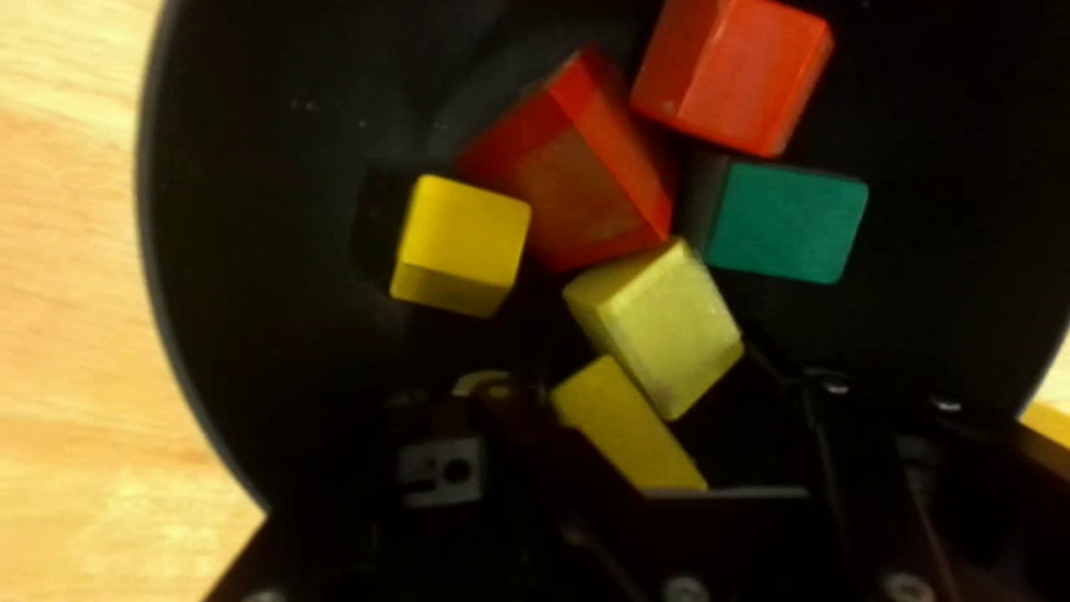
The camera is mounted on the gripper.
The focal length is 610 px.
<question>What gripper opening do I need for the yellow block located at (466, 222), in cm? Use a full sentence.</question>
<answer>Edge to edge, the yellow block located at (466, 222) spans 2.5 cm.</answer>
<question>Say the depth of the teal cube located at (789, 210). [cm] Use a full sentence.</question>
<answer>Relative to the camera, the teal cube located at (789, 210) sits at a depth of 11.7 cm.</answer>
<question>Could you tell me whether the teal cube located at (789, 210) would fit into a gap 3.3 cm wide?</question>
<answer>yes</answer>
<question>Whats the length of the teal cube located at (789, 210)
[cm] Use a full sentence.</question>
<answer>At its longest, the teal cube located at (789, 210) measures roughly 3.3 cm.</answer>
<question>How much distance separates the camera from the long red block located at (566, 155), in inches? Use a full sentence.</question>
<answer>The estimated depth of the long red block located at (566, 155) from the camera is 4.8 in.</answer>
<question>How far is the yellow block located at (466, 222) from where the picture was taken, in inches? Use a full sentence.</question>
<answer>The z-distance from the camera to the yellow block located at (466, 222) is 4.9 in.</answer>
